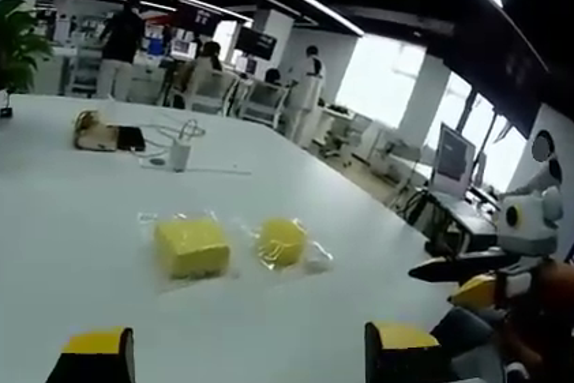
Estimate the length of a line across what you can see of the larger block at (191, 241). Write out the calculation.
Actual size ≈ 8.7 cm
Endpoints: (188, 218), (196, 279)
Apparent size = √((196 − 188)² + (279 − 218)²) = 62 px
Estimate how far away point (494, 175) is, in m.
3.116
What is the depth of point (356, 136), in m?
4.748
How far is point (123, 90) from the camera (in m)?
2.685
